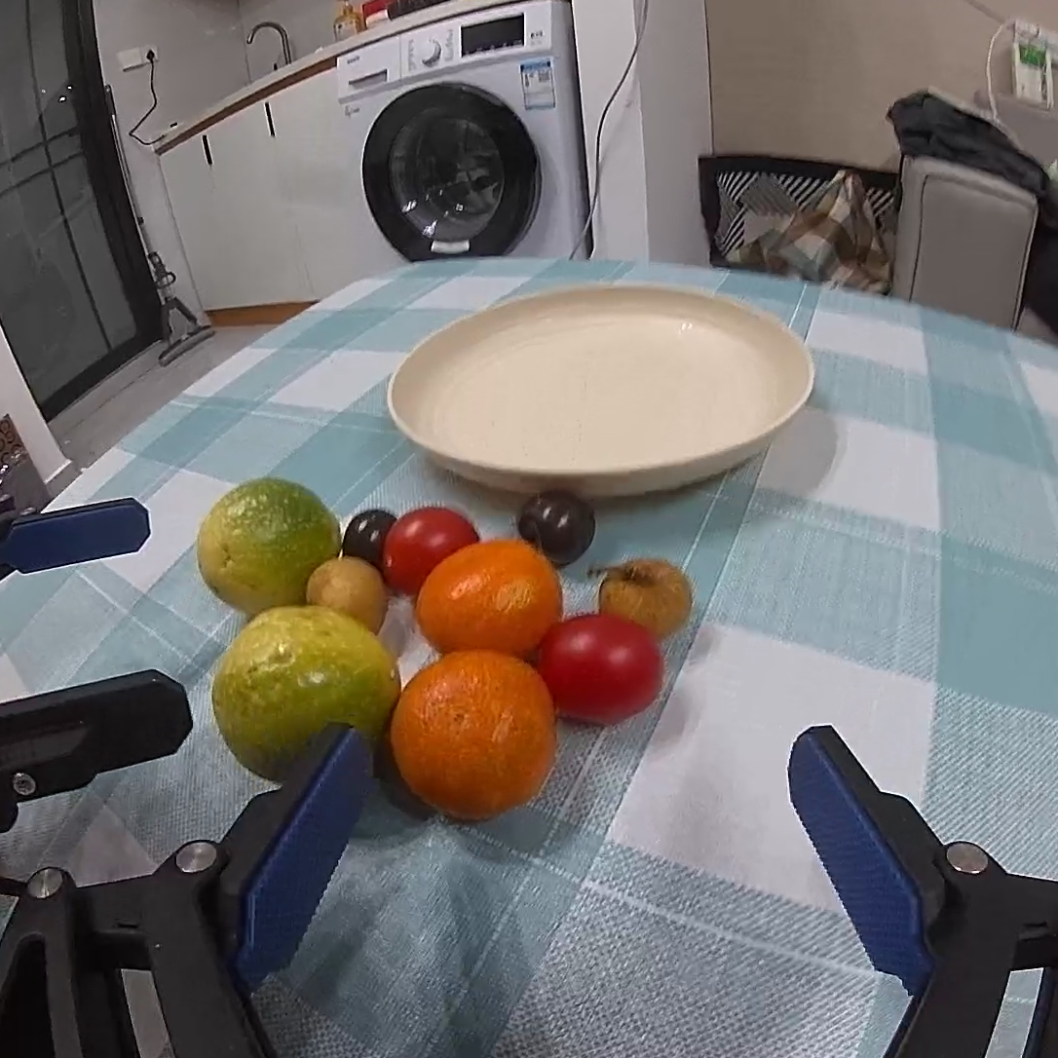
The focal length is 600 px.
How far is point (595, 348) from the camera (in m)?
0.309
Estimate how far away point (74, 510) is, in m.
0.145
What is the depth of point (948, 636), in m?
0.165
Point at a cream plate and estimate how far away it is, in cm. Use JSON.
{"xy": [597, 391], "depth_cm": 27.9}
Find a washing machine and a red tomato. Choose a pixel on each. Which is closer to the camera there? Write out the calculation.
Washing machine: pixel (462, 79), depth ≈ 87.7 cm
Red tomato: pixel (602, 668), depth ≈ 14.2 cm
Comparison: 14.2 < 87.7
Answer: red tomato
